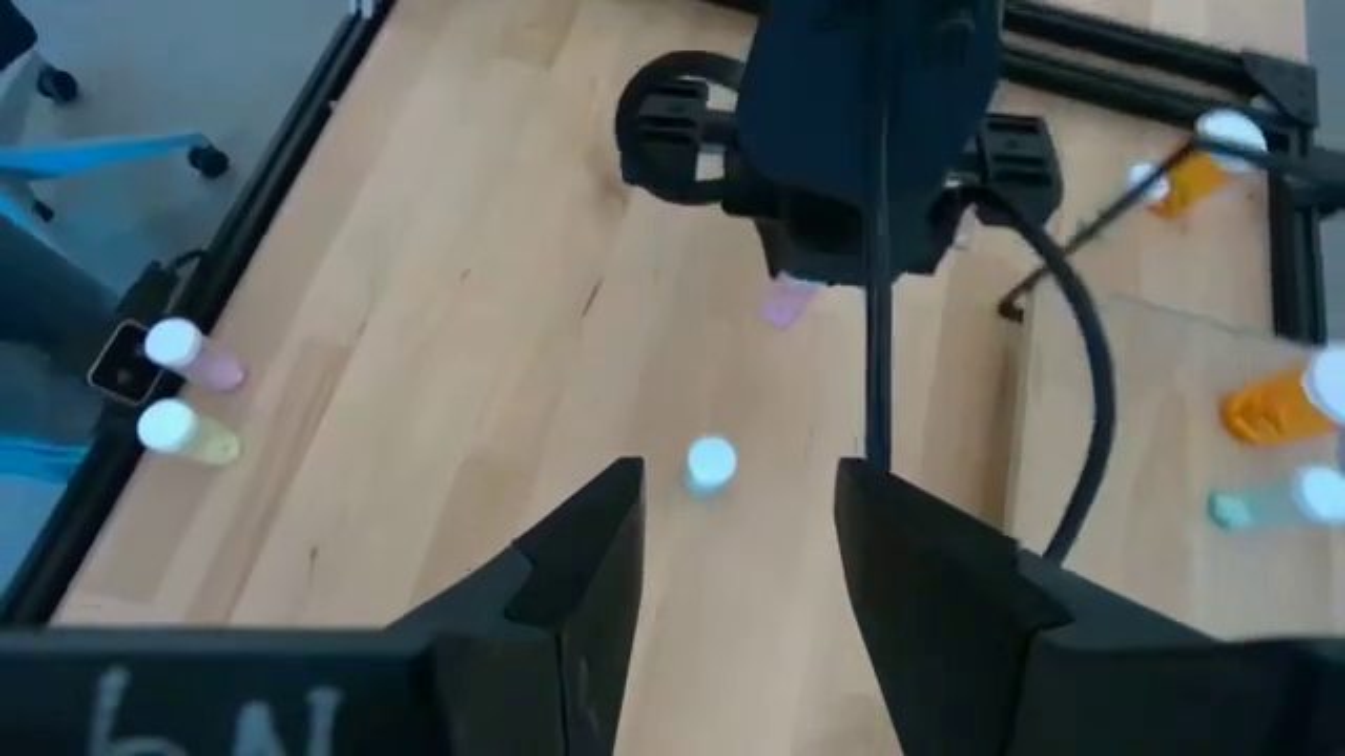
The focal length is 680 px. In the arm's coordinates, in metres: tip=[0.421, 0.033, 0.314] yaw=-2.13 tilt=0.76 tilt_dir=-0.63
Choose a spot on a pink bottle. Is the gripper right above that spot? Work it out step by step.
Pink bottle: at (179, 349)
Where the gripper would land: (653, 604)
Gap right in the image ≈ -0.270 m
Gap up in the image ≈ 0.128 m
Image right, in the arm's axes = (cos(yaw), sin(yaw)) = (cos(-2.13), sin(-2.13)) = (-0.531, -0.848)
Image up, in the arm's axes = (-sin(yaw), cos(yaw)) = (0.848, -0.531)
Move = gap right · image right + gap up · image up = -0.270 · (-0.531, -0.848) + 0.128 · (0.848, -0.531) = (0.252, 0.161) m
Target = tip + move = (0.421, 0.033) + (0.252, 0.161) = (0.673, 0.194) m
Length of the move = √(0.252² + 0.161²) = 0.299 m
Lined up (within 0.02 m)? 0.299 ≥ 0.02, so no
